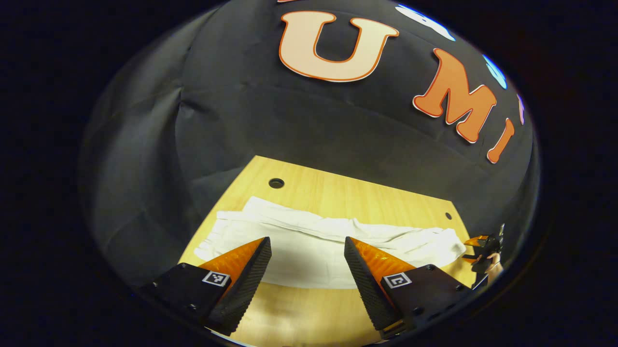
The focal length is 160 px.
I'd like the distance from the camera to point (401,244). I need it in millimetres.
357 mm
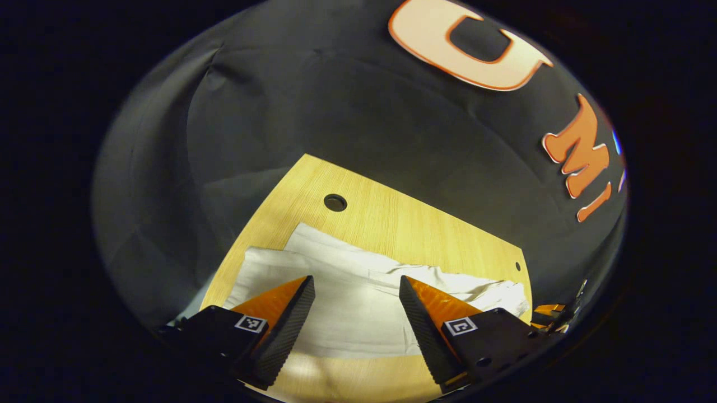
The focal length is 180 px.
I'd like the distance from the camera to point (483,177). I need it in millimetres.
359 mm
